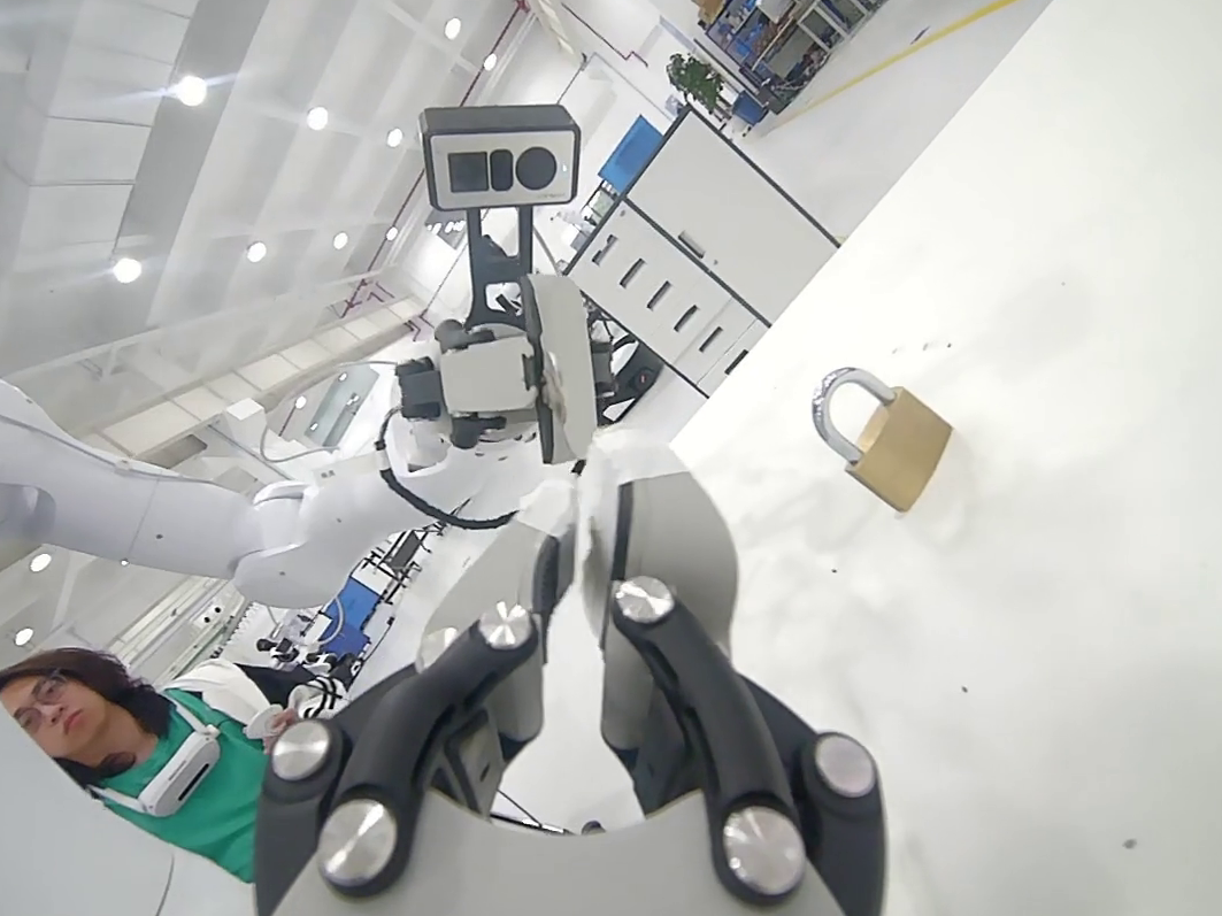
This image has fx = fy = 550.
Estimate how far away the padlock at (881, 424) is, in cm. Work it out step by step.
Actual span: about 4.4 cm
Endpoints: (846, 471), (907, 390)
Span in pixels = sqrt((907 - 846)^2 + (471 - 390)^2) = 101 px
Distance from the camera = focal length * actual span / span in pixels = 550 * 4.4 / 101 = 24.0 cm
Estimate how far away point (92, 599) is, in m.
4.964
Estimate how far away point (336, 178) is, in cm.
516.6
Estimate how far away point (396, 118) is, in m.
5.317
